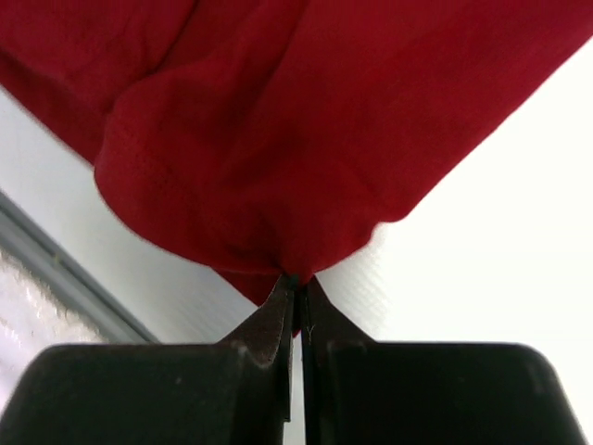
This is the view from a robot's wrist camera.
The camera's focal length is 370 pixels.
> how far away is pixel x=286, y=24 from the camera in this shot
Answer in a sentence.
The camera depth at pixel x=286, y=24 is 12.7 centimeters.
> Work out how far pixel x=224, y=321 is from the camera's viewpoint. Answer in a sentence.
The distance between the lens and pixel x=224, y=321 is 16.7 centimeters.
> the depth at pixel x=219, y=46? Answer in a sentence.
The range from the camera to pixel x=219, y=46 is 13.0 centimeters.
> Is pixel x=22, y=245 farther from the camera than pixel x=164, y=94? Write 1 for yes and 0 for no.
1
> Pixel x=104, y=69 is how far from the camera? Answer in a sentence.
Along the camera's viewing axis, pixel x=104, y=69 is 13.5 centimeters out.
